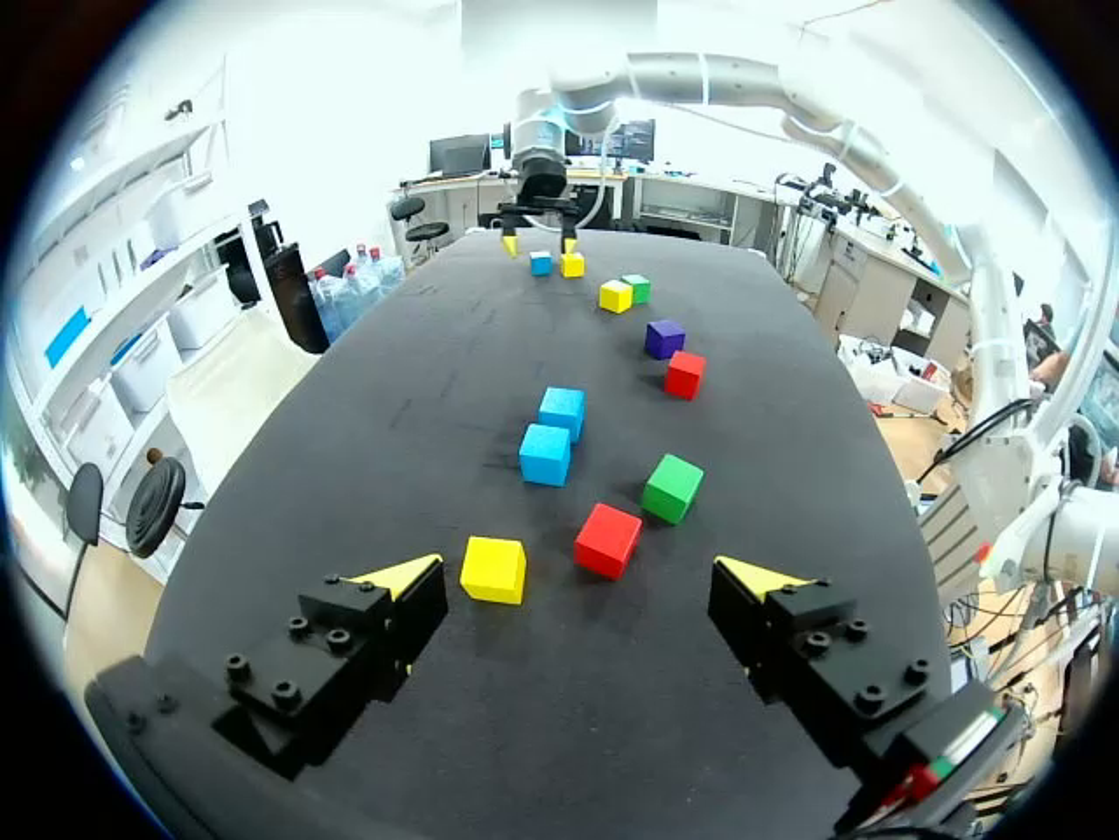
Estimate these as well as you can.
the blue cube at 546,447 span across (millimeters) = 35
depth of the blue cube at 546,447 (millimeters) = 253
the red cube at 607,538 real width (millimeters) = 30
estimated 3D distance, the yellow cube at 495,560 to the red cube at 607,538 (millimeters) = 65
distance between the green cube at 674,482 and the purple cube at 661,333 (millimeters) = 188
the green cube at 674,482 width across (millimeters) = 32
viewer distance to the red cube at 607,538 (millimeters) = 205
